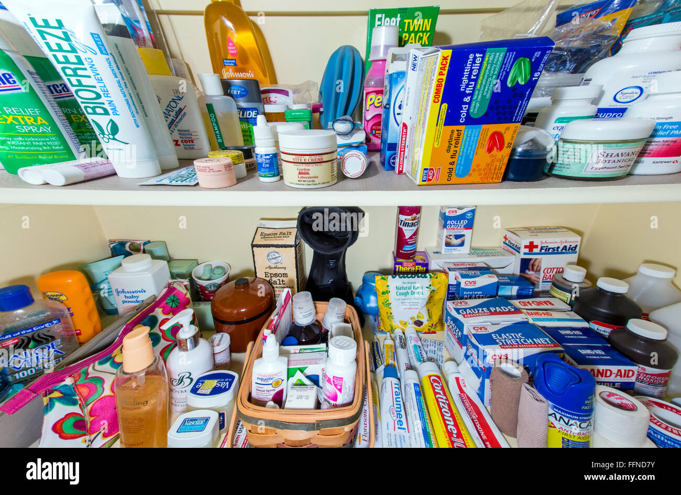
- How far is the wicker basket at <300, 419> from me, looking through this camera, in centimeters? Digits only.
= 36.3
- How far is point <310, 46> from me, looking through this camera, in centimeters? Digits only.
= 47.5
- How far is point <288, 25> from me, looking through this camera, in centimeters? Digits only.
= 46.6
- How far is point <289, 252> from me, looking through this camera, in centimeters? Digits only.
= 53.2
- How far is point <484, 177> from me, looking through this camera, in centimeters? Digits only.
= 35.3
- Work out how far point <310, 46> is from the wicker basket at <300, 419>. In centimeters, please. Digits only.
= 47.8
